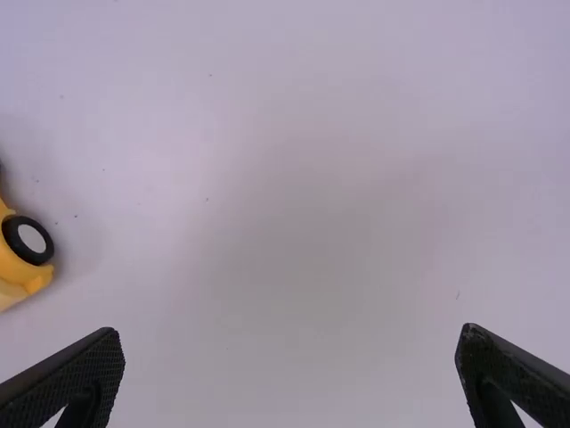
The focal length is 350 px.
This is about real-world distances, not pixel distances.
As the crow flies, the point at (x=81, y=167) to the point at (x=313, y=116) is 5.0 inches.
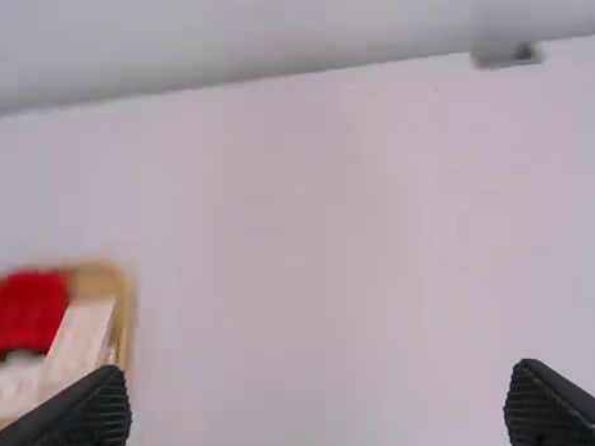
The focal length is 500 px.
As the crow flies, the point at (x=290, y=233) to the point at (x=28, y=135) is 10.7 inches.
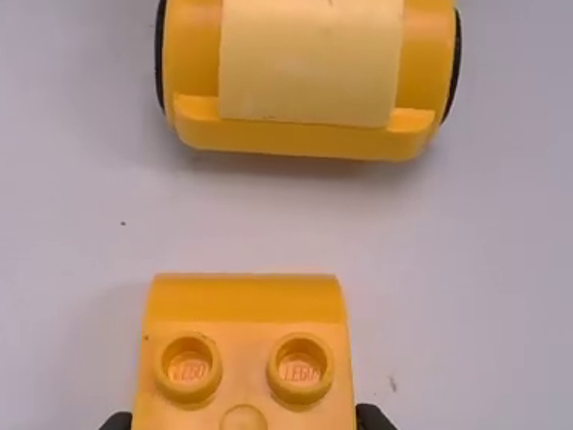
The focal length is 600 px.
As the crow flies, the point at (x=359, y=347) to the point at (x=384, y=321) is 0.3 inches.
